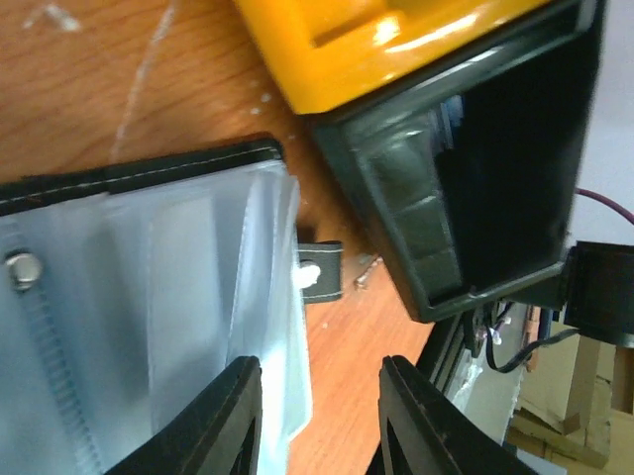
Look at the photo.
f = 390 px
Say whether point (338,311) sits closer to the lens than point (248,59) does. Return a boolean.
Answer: False
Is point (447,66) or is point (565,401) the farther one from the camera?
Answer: Point (565,401).
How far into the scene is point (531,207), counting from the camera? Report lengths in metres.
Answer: 0.184 m.
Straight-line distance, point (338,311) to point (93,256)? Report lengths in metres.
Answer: 0.114 m.
